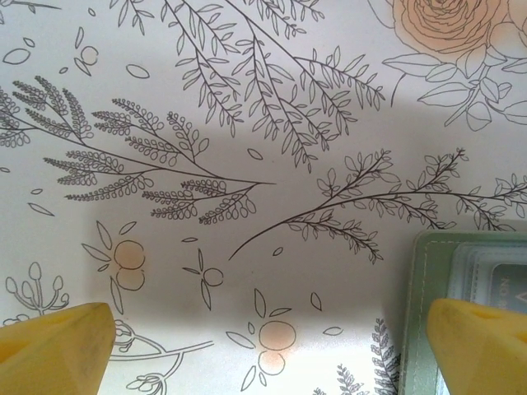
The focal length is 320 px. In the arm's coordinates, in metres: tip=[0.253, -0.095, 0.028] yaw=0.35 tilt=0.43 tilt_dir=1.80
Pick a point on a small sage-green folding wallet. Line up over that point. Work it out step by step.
Small sage-green folding wallet: pixel (473, 267)
Spot straight below the gripper: (269, 296)
Gap right in the picture ≈ 0.065 m
Gap up in the picture ≈ 0.011 m
Picture right, in the arm's axes = (cos(yaw), sin(yaw)) = (cos(0.35), sin(0.35)) = (0.939, 0.343)
Picture up, in the arm's axes = (-sin(yaw), cos(yaw)) = (-0.343, 0.939)
Move = gap right * picture right + gap up * picture up = 0.065 * (0.939, 0.343) + 0.011 * (-0.343, 0.939) = (0.057, 0.033) m
New position = tip + move = (0.253, -0.095) + (0.057, 0.033) = (0.310, -0.062) m
Length of the move = sqrt(0.057^2 + 0.033^2) = 0.066 m
Lined up to begin with (within 0.02 m)? 0.066 >= 0.02, so no
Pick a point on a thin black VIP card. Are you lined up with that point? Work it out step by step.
Thin black VIP card: pixel (509, 276)
Spot straight below the gripper: (269, 296)
Gap right in the picture ≈ 0.077 m
Gap up in the picture ≈ 0.007 m
Picture right, in the arm's axes = (cos(yaw), sin(yaw)) = (cos(0.35), sin(0.35)) = (0.939, 0.343)
Picture up, in the arm's axes = (-sin(yaw), cos(yaw)) = (-0.343, 0.939)
Move = gap right * picture right + gap up * picture up = 0.077 * (0.939, 0.343) + 0.007 * (-0.343, 0.939) = (0.070, 0.033) m
New position = tip + move = (0.253, -0.095) + (0.070, 0.033) = (0.323, -0.062) m
Length of the move = sqrt(0.070^2 + 0.033^2) = 0.077 m
Lined up (within 0.02 m)? 0.077 >= 0.02, so no
